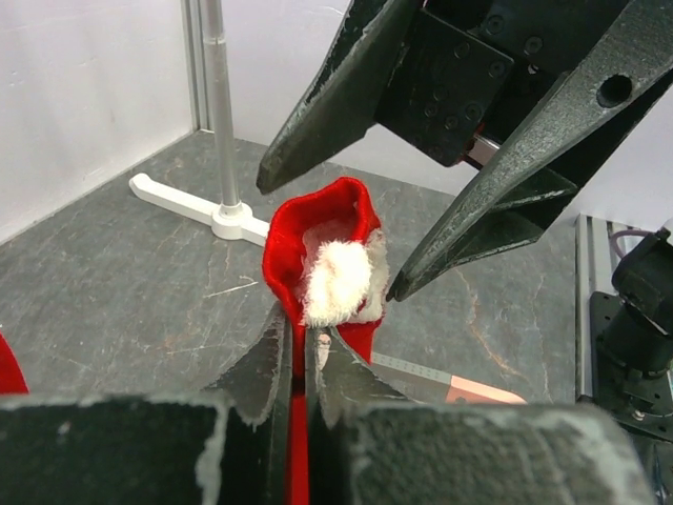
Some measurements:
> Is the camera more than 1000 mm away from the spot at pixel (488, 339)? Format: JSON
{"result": false}
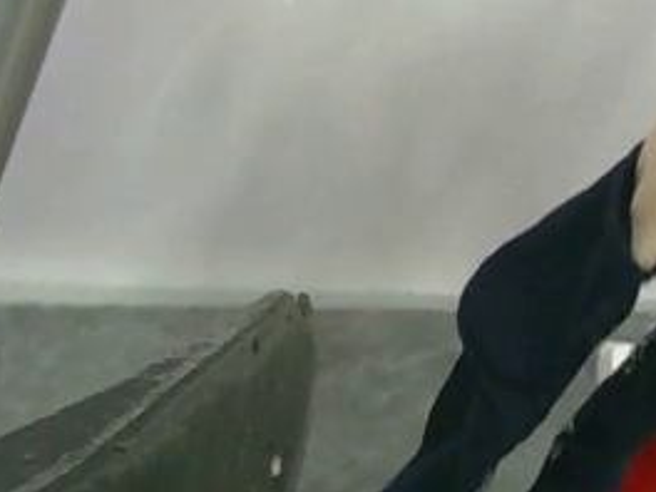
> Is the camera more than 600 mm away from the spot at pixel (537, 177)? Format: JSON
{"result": true}
